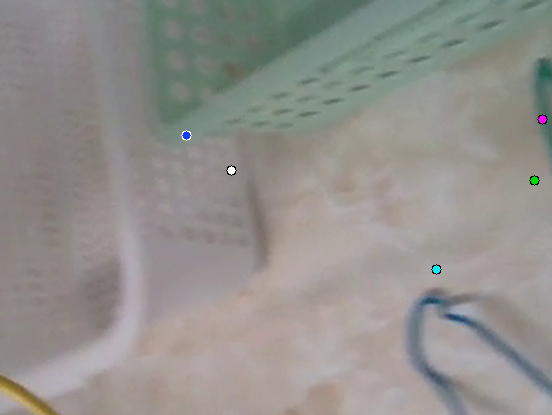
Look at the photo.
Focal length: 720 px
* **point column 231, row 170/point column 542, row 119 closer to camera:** point column 542, row 119
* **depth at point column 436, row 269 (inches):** 11.8
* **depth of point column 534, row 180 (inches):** 10.8
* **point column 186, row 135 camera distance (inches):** 11.5
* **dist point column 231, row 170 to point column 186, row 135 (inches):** 2.8
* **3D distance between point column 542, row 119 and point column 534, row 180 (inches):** 0.8
